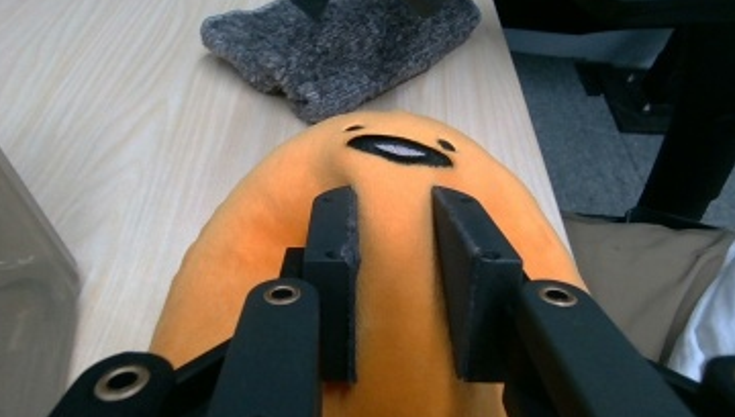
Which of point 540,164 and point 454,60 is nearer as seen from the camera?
point 540,164

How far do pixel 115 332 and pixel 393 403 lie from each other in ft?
0.495

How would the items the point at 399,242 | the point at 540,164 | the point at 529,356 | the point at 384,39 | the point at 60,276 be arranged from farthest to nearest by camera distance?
the point at 384,39 → the point at 540,164 → the point at 60,276 → the point at 399,242 → the point at 529,356

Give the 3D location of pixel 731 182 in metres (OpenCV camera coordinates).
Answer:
(0.887, -0.063, 1.100)

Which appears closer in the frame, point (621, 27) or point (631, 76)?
point (621, 27)

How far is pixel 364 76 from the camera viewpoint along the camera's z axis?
0.888 feet

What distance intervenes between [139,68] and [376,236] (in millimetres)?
290

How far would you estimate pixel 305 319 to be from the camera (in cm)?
6.4

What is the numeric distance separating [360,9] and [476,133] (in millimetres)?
113

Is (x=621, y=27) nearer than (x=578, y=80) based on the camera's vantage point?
Yes

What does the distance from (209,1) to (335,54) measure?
173mm

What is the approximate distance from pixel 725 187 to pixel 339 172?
1.316 m

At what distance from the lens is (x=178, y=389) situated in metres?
0.061

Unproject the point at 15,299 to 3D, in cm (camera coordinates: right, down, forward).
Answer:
(-14.7, 3.8, 17.9)

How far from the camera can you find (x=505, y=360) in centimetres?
7.9

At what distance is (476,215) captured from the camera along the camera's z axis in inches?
3.50

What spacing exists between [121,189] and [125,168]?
1.6cm

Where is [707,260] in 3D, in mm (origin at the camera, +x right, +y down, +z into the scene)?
(231, 35, 308)

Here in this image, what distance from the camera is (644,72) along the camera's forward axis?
4.462 feet

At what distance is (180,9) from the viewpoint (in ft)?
1.184

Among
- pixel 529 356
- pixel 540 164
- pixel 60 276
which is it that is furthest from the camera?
pixel 540 164

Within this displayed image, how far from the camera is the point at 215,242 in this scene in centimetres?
11.0

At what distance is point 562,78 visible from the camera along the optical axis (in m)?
1.372
